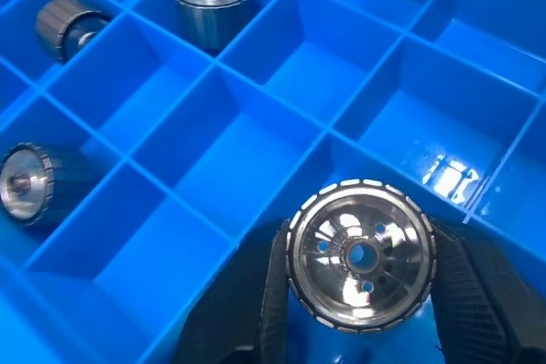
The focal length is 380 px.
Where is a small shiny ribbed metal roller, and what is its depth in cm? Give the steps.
Position in the image: (68, 22)
Endpoints: (44, 46), (86, 4)
Span in pixels = sqrt((86 - 44)^2 + (46 - 4)^2) = 59 px
Physical span: about 2.8 cm
Depth = focal length * physical span / span in pixels = 380 * 2.8 / 59 = 18.0 cm
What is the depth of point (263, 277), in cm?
7.5
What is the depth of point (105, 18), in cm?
17.7
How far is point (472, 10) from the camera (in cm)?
17.3
